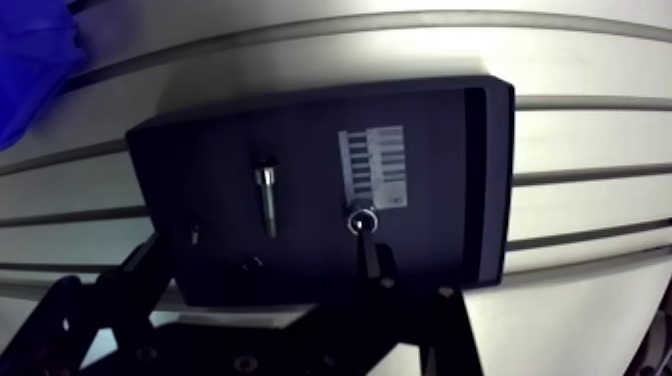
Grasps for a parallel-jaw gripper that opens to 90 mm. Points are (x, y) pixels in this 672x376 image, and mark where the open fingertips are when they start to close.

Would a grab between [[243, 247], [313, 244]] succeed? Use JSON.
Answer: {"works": false, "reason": "misses"}

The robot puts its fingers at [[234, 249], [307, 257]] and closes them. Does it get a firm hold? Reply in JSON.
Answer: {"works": false, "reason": "misses"}

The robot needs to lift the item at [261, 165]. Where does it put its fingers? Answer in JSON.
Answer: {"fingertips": [[232, 189], [307, 186]]}

